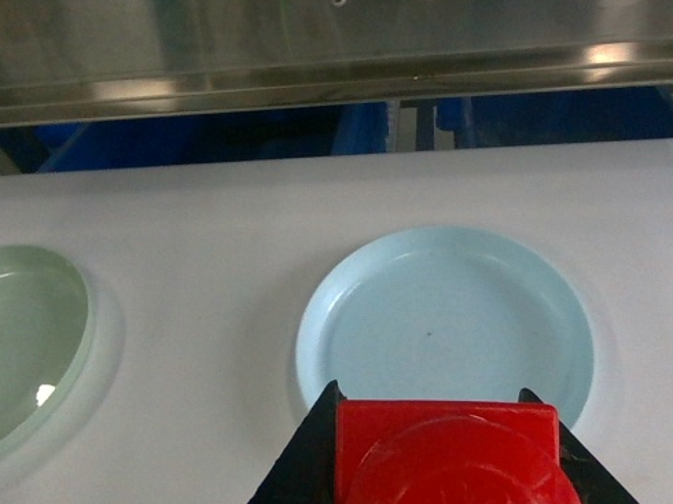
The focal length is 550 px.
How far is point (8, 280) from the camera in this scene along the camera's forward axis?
43.8 cm

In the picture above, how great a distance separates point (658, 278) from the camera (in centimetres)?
35.6

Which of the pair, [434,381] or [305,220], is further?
[305,220]

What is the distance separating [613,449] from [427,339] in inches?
4.91

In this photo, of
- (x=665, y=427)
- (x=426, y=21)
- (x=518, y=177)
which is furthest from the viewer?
(x=518, y=177)

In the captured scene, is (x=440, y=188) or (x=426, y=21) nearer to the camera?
(x=426, y=21)

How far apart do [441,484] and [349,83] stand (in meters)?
0.363

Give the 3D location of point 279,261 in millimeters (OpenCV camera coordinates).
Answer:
(-42, 7, 415)

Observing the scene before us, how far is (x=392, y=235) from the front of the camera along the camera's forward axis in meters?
0.384

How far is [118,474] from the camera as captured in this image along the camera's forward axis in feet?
1.081

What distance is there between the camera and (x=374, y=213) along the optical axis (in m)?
0.432

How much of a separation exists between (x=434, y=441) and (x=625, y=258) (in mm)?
360

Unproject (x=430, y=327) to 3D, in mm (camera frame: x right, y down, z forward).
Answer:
(62, 50, 355)

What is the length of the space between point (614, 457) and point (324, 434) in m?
0.275

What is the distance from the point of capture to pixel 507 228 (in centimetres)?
40.3

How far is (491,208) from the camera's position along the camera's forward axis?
1.373 ft

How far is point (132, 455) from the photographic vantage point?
33.6 cm
